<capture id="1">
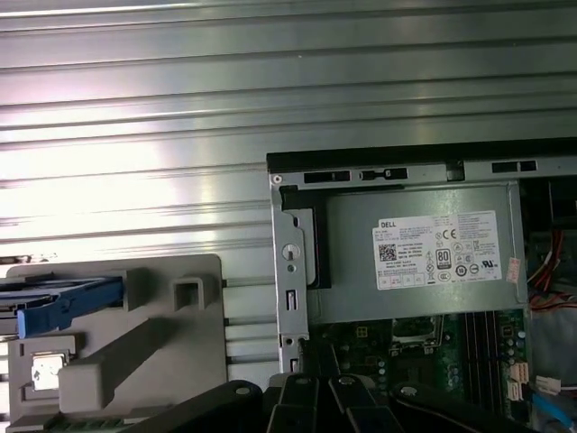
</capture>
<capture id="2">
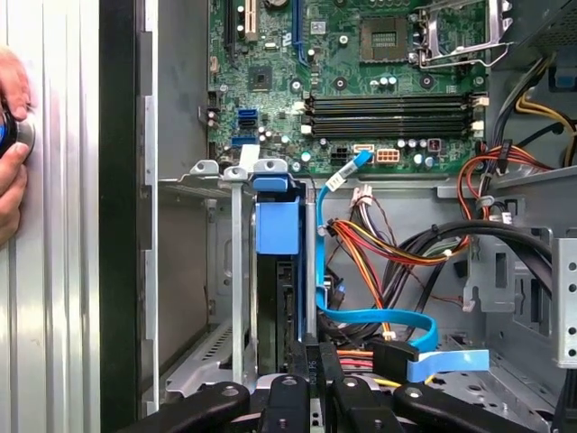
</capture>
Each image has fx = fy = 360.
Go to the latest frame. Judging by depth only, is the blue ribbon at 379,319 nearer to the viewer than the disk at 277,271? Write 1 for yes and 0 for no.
0
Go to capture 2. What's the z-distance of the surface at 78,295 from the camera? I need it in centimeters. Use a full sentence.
The estimated depth of the surface at 78,295 from the camera is 36.2 centimetres.
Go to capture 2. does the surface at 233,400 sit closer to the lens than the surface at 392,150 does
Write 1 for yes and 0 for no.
1
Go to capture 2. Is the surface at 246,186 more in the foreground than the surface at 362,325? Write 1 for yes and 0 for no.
1
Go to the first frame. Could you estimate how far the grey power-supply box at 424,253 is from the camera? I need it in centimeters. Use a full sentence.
From the lens, the grey power-supply box at 424,253 is about 21.6 centimetres away.
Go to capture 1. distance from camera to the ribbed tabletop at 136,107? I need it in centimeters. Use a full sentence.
The image puts the ribbed tabletop at 136,107 at a depth of 37.5 centimetres.
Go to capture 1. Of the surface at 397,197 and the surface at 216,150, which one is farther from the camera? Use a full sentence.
Between the surface at 216,150 and the surface at 397,197, the more distant from the lens is the surface at 216,150.
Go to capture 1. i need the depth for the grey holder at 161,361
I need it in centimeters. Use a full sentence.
The distance from the camera to the grey holder at 161,361 comes out to 35.9 centimetres.
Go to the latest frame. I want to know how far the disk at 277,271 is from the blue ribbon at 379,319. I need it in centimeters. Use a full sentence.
From the disk at 277,271 to the blue ribbon at 379,319 it is 7.8 centimetres.
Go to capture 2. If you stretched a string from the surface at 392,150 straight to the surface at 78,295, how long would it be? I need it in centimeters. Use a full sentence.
A straight line from the surface at 392,150 to the surface at 78,295 would be 33.8 centimetres long.
